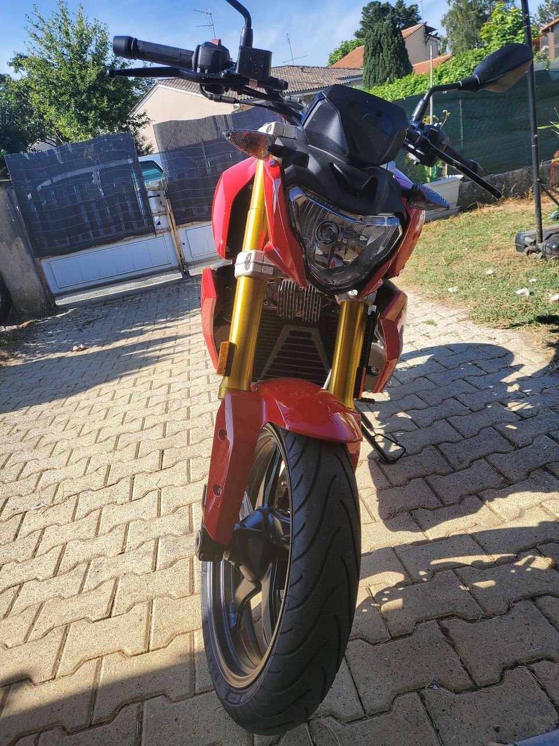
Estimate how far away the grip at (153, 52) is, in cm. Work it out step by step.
Edges: (112, 44), (192, 62)
Real size: about 15.4 cm
Size in pixels = sqrt((192 - 112)^2 + (62 - 44)^2) = 82 px
Focal length: about 560 px
Depth = focal length * real size / size in pixels = 560 * 15.4 / 82 = 105.2 cm
